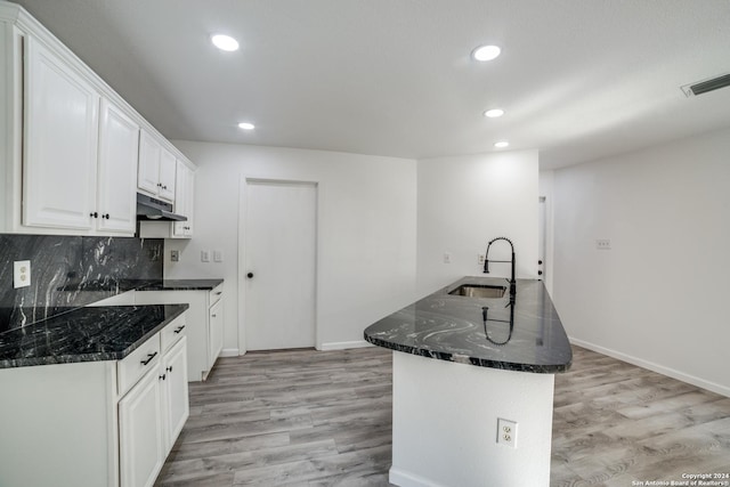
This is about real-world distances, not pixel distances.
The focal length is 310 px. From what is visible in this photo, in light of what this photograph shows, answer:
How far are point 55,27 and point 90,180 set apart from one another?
835 millimetres

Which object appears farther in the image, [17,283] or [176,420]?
[176,420]

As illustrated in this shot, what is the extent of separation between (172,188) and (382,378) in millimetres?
2615

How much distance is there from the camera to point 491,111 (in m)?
2.53

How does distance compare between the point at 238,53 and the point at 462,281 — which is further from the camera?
the point at 462,281

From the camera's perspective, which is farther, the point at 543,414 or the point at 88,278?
the point at 88,278

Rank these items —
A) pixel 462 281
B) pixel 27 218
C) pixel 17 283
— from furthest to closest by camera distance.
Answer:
pixel 462 281, pixel 17 283, pixel 27 218

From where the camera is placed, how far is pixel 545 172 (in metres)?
4.56

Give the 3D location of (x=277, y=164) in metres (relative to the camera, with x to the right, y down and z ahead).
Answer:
(-1.02, -0.92, 3.62)

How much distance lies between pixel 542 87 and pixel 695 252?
8.10 feet

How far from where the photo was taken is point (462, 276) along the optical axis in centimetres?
386

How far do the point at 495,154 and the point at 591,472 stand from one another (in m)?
3.07

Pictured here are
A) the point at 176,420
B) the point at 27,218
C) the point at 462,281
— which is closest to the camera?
the point at 27,218

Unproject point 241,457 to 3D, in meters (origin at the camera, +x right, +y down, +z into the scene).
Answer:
(-0.75, 1.30, 1.87)

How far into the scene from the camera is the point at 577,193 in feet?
13.7

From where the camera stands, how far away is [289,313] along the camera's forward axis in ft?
12.3

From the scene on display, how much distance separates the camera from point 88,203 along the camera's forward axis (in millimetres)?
1550

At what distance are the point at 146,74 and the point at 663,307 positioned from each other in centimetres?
507

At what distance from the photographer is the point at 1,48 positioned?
3.66ft

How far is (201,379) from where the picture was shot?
286 centimetres

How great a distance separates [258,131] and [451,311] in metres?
2.52

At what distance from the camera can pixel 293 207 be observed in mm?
3754

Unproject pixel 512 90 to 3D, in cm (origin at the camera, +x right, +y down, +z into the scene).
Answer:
(104, -108, 218)
